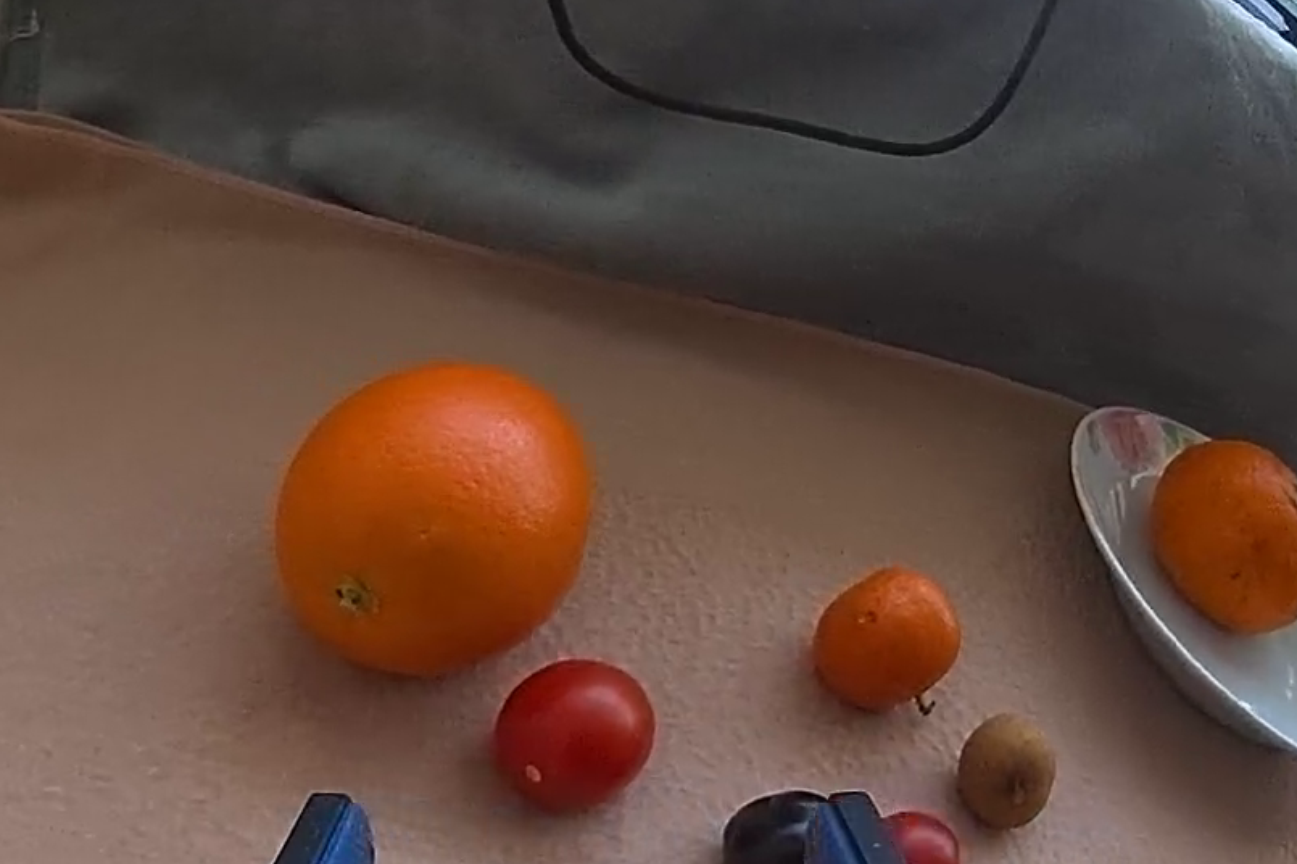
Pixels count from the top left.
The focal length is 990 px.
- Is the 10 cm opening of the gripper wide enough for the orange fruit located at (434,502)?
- Yes
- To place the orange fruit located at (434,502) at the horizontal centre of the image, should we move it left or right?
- Right
